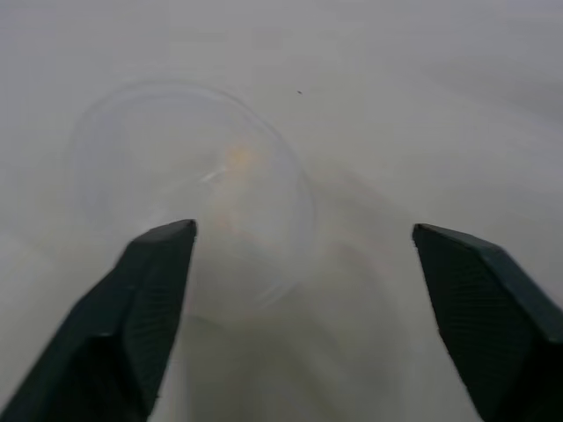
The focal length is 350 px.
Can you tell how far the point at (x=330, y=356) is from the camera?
It's roughly 9.8 centimetres from the lens.
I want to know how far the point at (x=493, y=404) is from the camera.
6.5 centimetres from the camera.
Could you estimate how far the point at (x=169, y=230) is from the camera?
Roughly 8.4 centimetres from the viewpoint.
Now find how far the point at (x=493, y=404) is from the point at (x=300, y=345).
Approximately 4.9 centimetres.
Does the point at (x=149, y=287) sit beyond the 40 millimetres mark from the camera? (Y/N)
Y
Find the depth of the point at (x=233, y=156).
Roughly 15.2 centimetres.
